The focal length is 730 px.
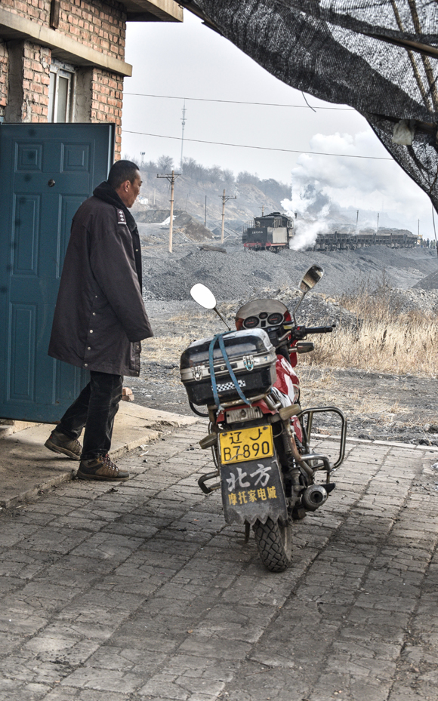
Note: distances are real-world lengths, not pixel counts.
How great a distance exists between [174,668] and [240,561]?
1269 mm

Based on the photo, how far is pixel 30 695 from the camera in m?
2.76

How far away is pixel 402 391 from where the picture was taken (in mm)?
11641

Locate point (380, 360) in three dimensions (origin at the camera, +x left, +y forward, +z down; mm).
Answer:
(-3123, 14148, 190)

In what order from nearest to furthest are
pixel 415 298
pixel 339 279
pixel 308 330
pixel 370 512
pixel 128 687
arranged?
pixel 128 687, pixel 308 330, pixel 370 512, pixel 415 298, pixel 339 279

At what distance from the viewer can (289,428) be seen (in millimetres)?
4133

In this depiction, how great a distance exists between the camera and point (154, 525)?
15.7 ft

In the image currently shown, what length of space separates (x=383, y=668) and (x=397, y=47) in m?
3.00

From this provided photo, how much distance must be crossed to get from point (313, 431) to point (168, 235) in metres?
71.3

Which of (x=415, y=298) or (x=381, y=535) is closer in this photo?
(x=381, y=535)

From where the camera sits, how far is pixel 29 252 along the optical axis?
6.68 metres

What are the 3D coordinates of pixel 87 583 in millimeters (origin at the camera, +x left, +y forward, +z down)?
(691, 3828, 1223)

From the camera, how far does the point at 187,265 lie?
153ft

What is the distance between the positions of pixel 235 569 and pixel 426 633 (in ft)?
3.72

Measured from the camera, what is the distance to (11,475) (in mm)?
5523

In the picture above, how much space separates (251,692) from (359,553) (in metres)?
1.73

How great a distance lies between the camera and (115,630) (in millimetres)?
3322

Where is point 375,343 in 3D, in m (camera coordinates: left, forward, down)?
(-3.22, 15.01, -0.14)

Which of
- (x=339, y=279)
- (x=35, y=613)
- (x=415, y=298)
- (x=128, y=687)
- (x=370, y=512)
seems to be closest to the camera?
(x=128, y=687)

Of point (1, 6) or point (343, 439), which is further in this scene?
point (1, 6)

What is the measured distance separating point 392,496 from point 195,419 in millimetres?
2928

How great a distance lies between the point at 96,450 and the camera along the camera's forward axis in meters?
5.64
